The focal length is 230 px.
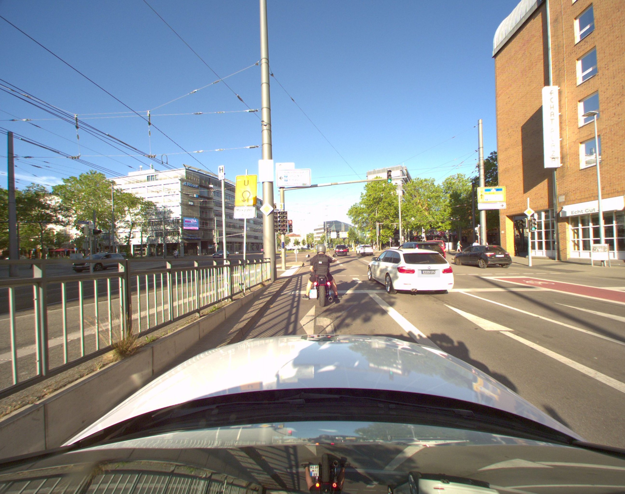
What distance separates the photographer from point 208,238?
72.3m

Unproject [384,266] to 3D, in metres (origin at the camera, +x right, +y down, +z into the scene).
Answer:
(2.31, 0.69, 8.02)

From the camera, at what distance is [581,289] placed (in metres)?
7.71

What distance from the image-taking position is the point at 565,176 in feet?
53.9

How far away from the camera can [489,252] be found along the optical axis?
14687 millimetres

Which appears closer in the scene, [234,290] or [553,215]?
[234,290]

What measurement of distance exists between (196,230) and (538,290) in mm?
75964

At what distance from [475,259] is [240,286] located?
16079mm

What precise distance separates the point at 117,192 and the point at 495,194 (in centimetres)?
7204

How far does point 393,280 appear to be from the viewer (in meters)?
6.93

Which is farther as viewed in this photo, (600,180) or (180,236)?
(180,236)

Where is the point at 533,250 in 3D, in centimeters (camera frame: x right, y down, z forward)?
(1807, 37, 1951)

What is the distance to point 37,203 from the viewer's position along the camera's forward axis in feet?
128

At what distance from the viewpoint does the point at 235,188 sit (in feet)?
21.5

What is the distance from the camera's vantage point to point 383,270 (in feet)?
26.5

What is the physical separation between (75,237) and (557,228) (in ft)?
370

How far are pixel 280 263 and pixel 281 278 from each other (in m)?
11.6

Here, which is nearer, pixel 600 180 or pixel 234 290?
pixel 234 290

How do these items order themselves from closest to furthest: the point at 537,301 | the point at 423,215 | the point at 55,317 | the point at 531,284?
the point at 55,317 → the point at 537,301 → the point at 531,284 → the point at 423,215

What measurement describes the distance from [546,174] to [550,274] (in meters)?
11.4

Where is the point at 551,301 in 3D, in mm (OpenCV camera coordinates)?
(6100, 1448, 6092)

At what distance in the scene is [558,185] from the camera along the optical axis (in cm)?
1695

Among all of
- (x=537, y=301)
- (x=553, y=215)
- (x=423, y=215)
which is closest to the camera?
(x=537, y=301)
